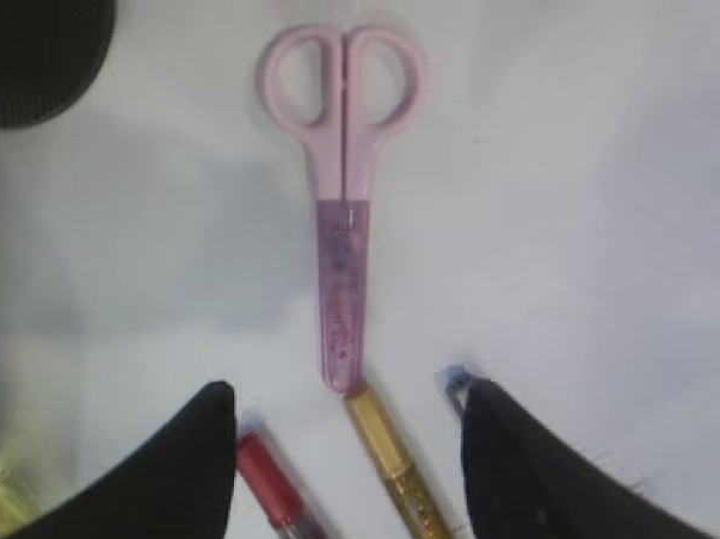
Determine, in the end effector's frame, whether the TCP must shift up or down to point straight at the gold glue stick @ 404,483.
down

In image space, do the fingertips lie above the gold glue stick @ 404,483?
yes

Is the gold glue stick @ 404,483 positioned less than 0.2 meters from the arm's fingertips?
yes

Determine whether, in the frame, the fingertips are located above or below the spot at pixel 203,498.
above

